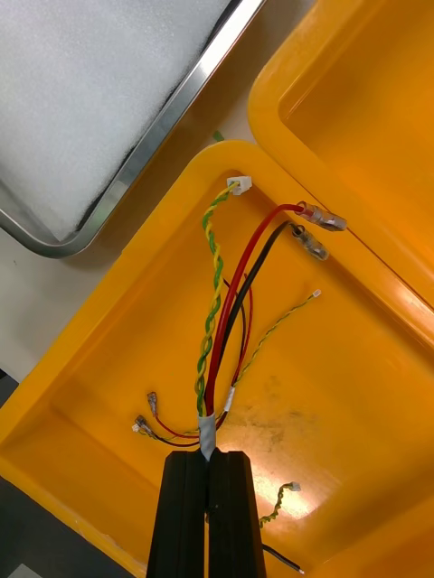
### Taking 0.3 m as the threshold, is pixel (x=229, y=158) beyond it from the camera?
No

### Which is farther away in this picture, pixel (x=103, y=514) or pixel (x=41, y=19)?
Pixel (x=103, y=514) is deeper.

### Length of the straight line joining pixel (x=419, y=412) and pixel (x=391, y=303)?
Approximately 0.143 m.

